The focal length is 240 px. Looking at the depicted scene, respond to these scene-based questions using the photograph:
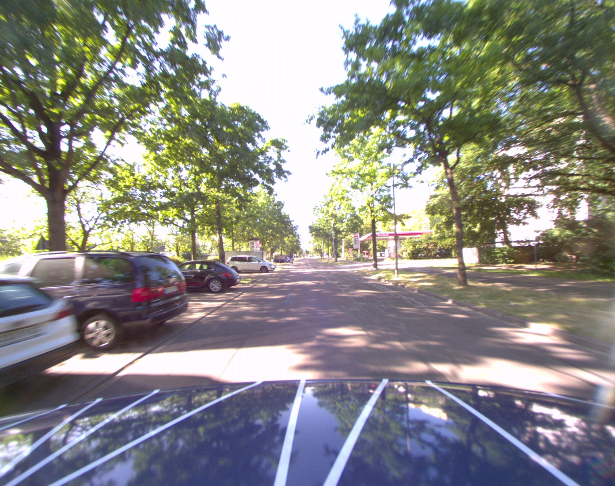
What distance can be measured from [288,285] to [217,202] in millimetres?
5984

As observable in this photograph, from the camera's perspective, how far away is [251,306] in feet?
27.2

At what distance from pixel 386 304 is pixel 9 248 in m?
65.1

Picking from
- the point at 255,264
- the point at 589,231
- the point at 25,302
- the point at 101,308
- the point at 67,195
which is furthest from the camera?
the point at 255,264

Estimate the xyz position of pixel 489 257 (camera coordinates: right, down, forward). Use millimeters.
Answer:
(15610, 1275, 21104)

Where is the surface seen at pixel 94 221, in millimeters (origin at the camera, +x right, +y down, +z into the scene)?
(-17424, -1704, 19727)

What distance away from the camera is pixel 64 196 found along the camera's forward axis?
932 cm

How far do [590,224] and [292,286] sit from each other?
14931 mm

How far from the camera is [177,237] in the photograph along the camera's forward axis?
31.9 metres

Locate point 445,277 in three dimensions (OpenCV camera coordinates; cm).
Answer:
(790, 197, 1401)

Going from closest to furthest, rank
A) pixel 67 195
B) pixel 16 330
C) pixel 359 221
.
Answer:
1. pixel 16 330
2. pixel 67 195
3. pixel 359 221

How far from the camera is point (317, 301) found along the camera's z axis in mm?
8246

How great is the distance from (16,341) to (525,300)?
1080 cm

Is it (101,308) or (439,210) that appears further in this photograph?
(439,210)

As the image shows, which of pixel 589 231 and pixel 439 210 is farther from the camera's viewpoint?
pixel 439 210

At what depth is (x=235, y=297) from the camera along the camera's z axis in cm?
1017

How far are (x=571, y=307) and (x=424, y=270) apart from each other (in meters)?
12.8

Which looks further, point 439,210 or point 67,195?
point 439,210

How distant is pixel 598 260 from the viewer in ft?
37.7

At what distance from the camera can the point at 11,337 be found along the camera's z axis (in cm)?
248

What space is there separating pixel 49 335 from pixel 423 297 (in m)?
10.1

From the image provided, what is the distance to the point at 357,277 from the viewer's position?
17830mm

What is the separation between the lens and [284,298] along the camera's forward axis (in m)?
9.43
